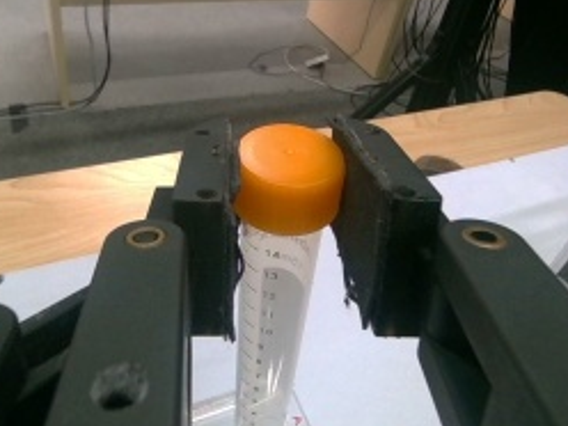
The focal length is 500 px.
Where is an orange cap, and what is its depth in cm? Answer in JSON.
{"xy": [294, 168], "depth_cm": 8.9}
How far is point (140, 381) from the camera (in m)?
0.048
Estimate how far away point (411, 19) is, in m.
1.739
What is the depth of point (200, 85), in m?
1.772
